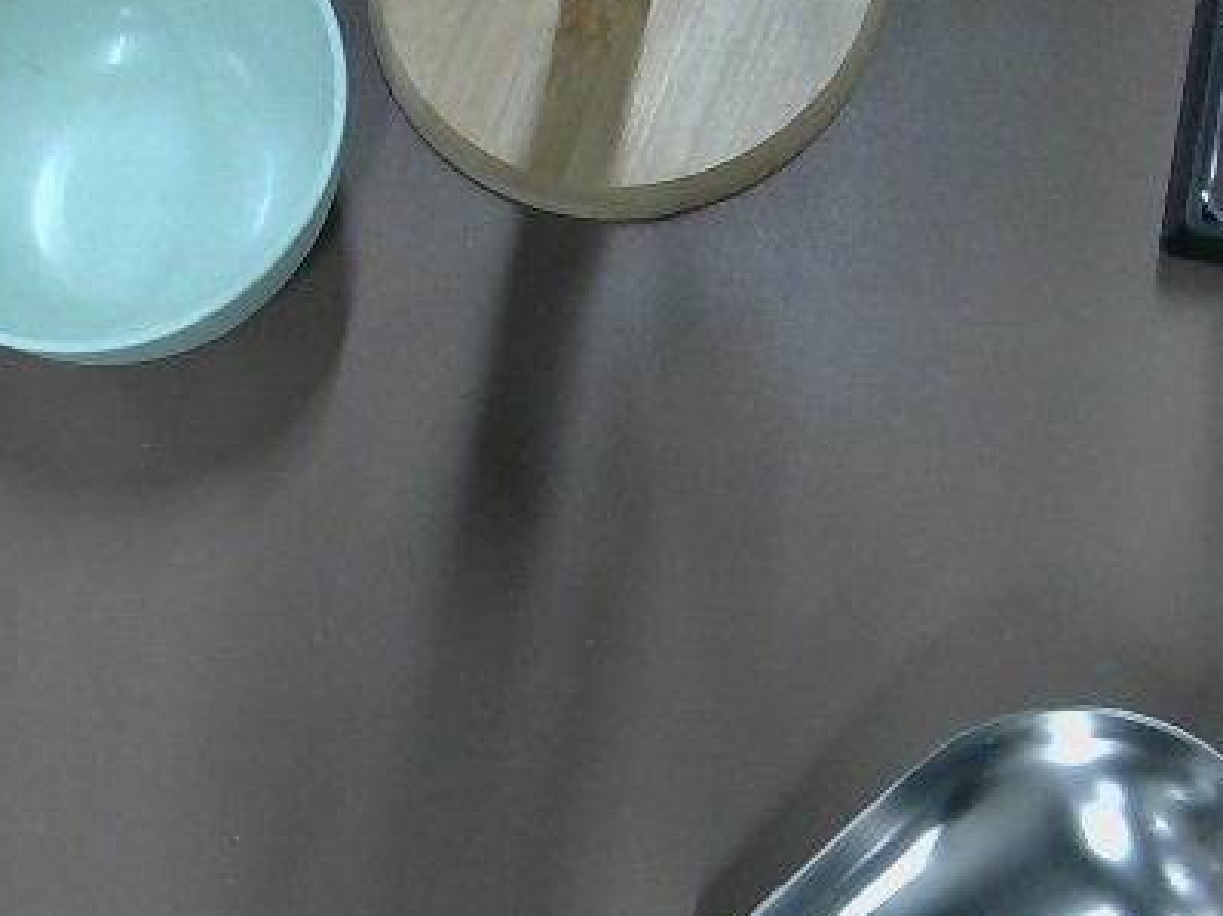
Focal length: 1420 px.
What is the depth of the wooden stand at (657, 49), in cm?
40.3
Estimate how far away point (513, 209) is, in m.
0.410
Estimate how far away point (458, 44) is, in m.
0.407
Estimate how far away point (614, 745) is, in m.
0.383
